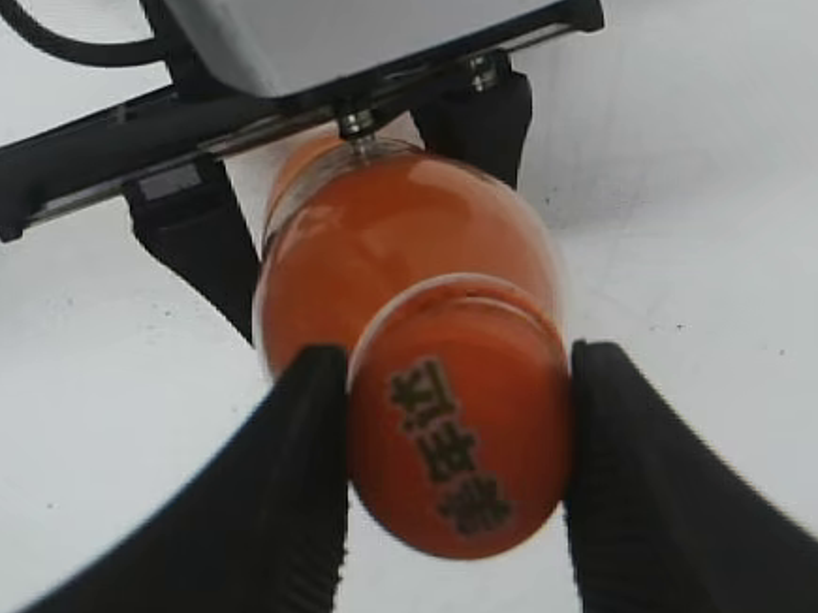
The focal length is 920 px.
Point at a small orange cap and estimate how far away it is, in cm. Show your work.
Location: (459, 392)
Edges: (459, 277), (459, 557)
Size in the image = 557 - 277 = 280 px
Physical size ≈ 3.4 cm
Depth = focal length * physical size / size in the image = 920 * 3.4 / 280 = 11.2 cm
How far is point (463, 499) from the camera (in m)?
0.105
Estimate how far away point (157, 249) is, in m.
0.213
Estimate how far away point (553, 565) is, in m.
0.373
